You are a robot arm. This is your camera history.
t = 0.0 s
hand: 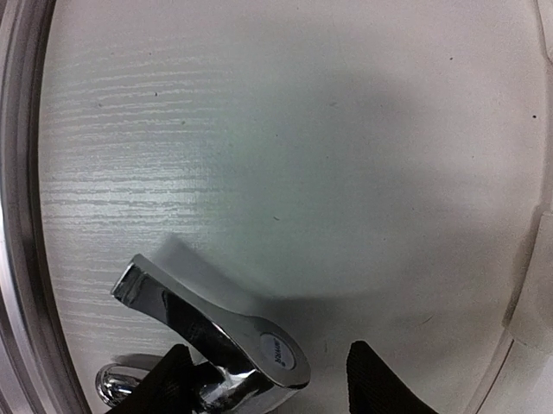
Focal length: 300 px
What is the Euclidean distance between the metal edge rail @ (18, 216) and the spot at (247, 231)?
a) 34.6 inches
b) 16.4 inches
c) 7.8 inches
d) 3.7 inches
d)
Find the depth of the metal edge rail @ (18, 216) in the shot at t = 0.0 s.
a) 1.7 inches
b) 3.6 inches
b)
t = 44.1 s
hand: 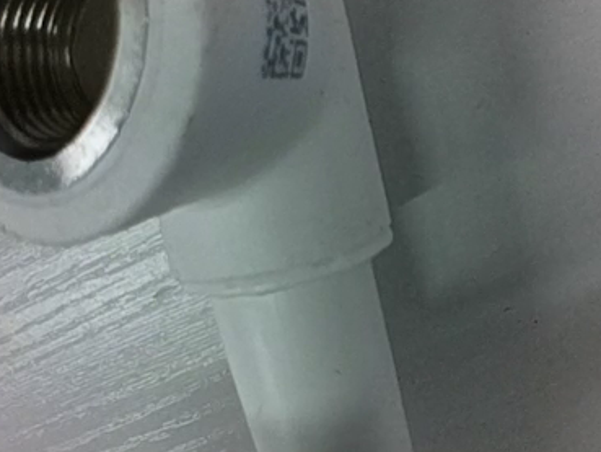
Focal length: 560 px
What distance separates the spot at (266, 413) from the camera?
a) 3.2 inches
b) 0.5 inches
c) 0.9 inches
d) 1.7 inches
a)
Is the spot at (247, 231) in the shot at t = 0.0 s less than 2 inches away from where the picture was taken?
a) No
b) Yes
a)
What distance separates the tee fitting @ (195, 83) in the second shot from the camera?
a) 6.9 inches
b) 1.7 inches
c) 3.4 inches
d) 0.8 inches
b)
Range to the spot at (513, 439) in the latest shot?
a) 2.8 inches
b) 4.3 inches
b)
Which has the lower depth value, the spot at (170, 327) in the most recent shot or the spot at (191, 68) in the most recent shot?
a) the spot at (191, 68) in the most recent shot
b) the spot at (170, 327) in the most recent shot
a)
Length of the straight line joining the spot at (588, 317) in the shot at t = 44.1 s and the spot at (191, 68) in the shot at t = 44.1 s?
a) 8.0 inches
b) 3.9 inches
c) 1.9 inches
b)
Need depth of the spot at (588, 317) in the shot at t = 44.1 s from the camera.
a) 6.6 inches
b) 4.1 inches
b)
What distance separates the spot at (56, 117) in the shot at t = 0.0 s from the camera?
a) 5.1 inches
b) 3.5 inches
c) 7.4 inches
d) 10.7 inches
b)
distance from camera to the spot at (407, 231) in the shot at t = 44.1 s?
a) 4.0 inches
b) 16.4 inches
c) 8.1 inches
a)
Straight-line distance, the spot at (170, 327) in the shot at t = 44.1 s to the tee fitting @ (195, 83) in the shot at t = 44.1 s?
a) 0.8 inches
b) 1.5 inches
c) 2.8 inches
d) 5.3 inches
c)
